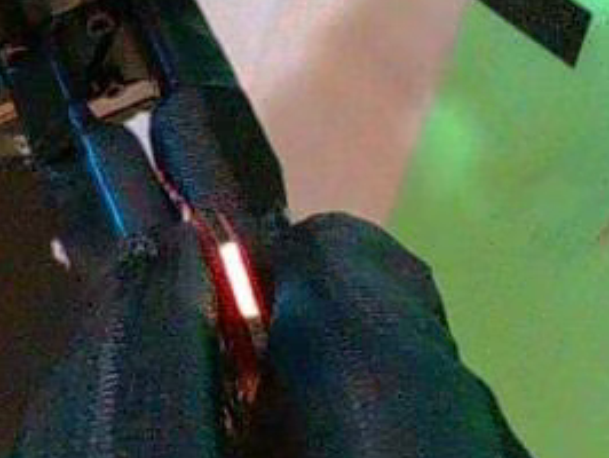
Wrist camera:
Compute the depth of the surface at (600,1) in camera coordinates. Roughly is fine.
About 26 cm.
between the surface at (337,296) and the surface at (136,218) which is further from camera
The surface at (136,218).
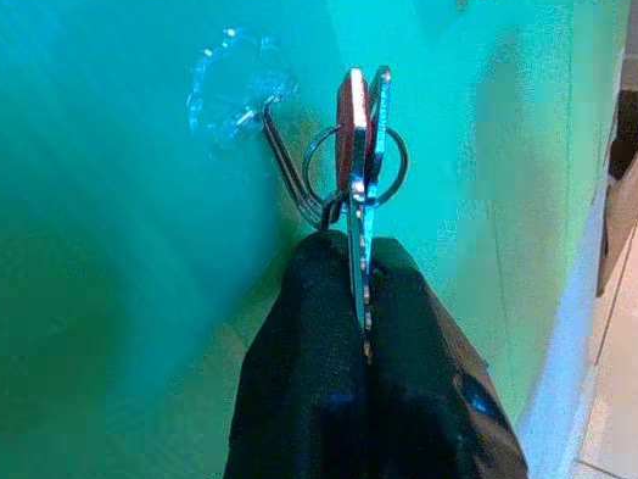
Compute the depth of the surface at (319,59) in camera coordinates. Roughly is fine.
About 10 cm.
between the surface at (334,339) and the surface at (296,7) which is further from camera
The surface at (296,7).
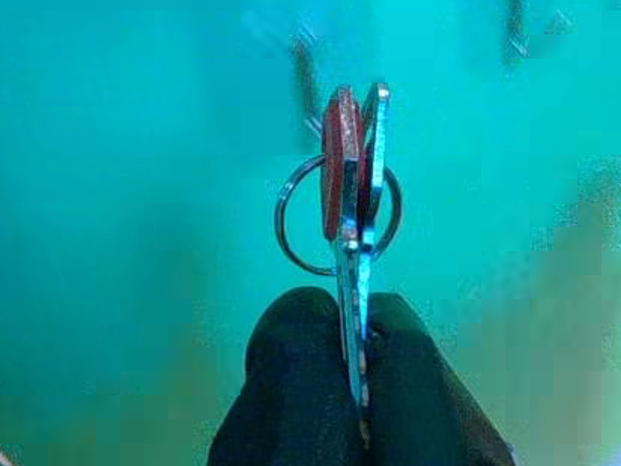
Compute the depth of the surface at (370,338) in camera coordinates. Roughly is fine.
About 8 cm.
between the surface at (349,56) and the surface at (403,343) which is further from camera
The surface at (349,56).
